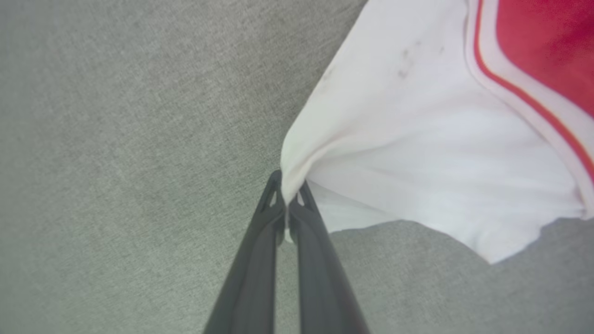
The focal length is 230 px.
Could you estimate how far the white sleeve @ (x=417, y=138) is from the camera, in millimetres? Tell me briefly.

Relative to the camera, the white sleeve @ (x=417, y=138) sits at a depth of 114 millimetres.

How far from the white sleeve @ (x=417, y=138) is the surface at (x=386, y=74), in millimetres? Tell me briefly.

The 3D distance between the surface at (x=386, y=74) and the white sleeve @ (x=417, y=138) comes to 36 millimetres.

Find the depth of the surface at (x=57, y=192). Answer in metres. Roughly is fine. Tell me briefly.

The camera is separated from the surface at (x=57, y=192) by 0.14 metres.

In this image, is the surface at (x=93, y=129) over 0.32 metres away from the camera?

No.

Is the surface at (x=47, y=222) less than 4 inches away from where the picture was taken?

No.

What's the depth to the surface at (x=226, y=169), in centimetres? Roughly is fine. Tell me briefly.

The range from the camera to the surface at (x=226, y=169) is 13 centimetres.

